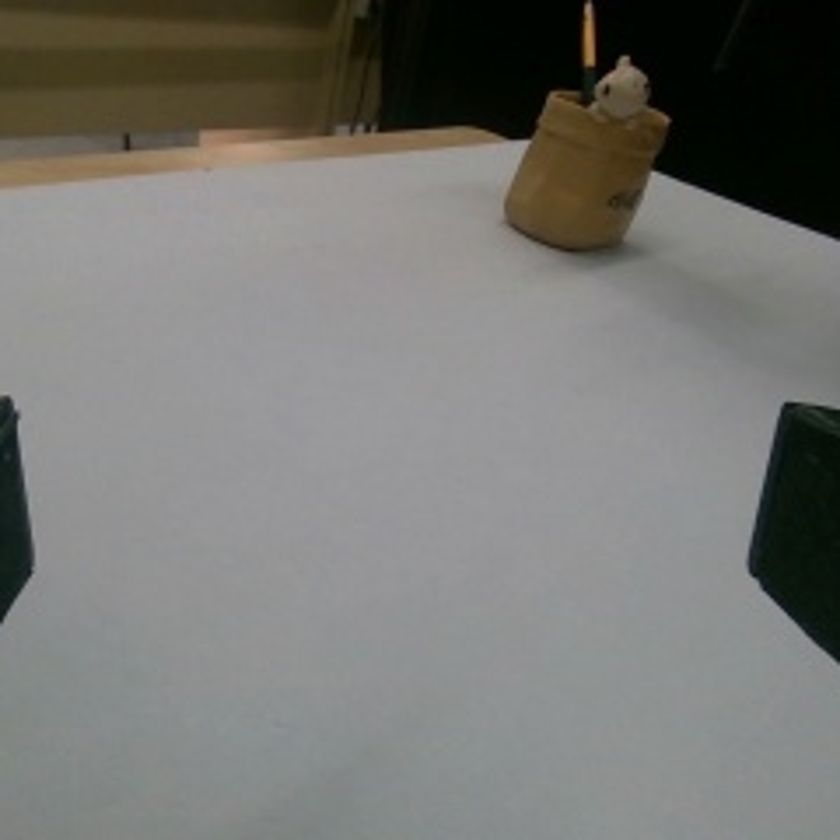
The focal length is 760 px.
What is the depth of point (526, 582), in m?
0.221
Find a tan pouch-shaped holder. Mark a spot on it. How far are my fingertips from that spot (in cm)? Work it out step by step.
Where the fingertips would meet: at (378, 433), depth ~ 11.2 cm
Tan pouch-shaped holder: at (582, 176), depth ~ 43.4 cm
Forward = object depth - fingertip depth = 43.4 - 11.2 = 32.2 cm
Right of the fingertips ~ 14.6 cm
Down from the fingertips ~ -14.2 cm
Total distance = sqrt(forward**2 + right**2 + down**2) = sqrt(32.2**2 + 14.6**2 + (-14.2)**2) = 38.1 cm
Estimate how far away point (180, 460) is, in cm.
24.2
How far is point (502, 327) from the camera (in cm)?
35.7
